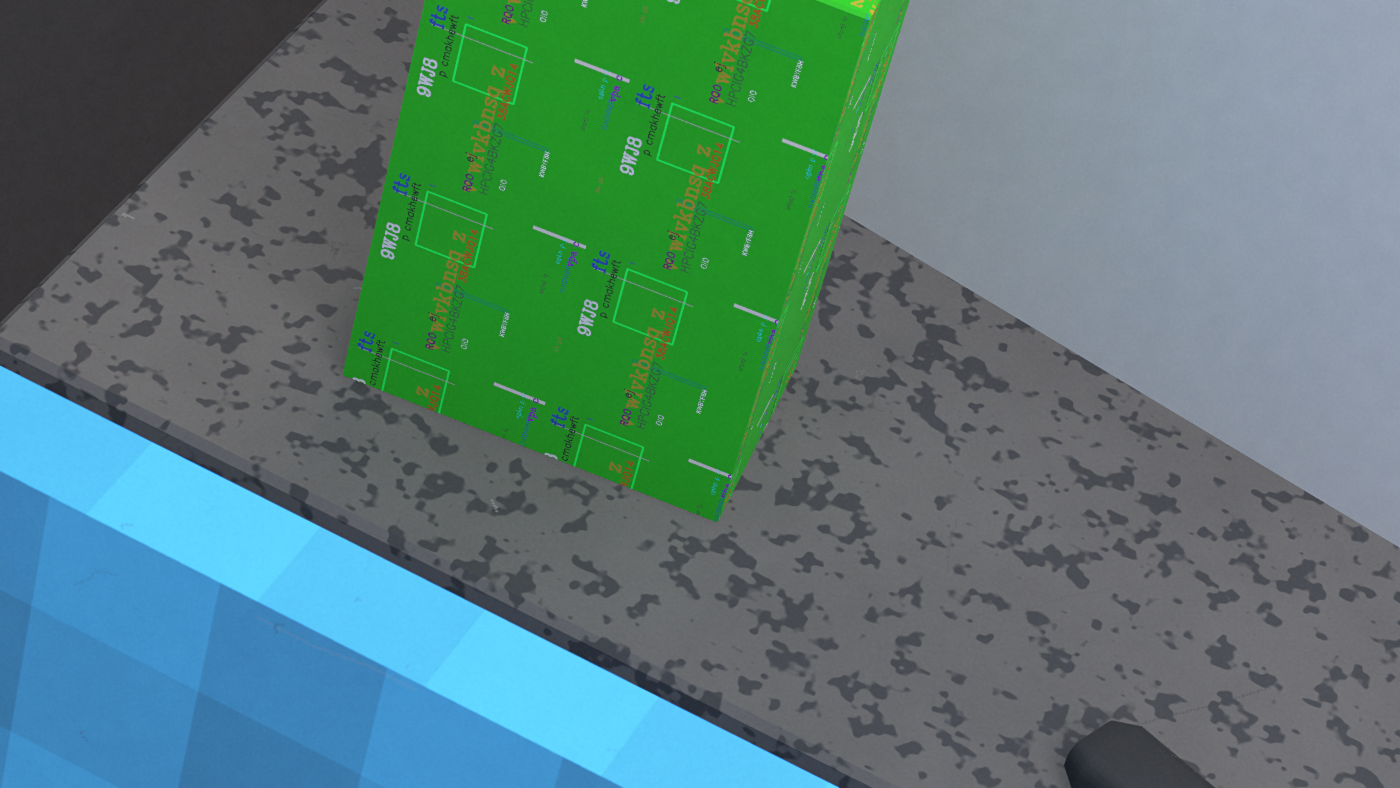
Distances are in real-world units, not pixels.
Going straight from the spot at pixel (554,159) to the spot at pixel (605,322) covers five centimetres.
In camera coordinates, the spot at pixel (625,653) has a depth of one hundred eight centimetres.
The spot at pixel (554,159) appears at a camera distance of one hundred six centimetres.
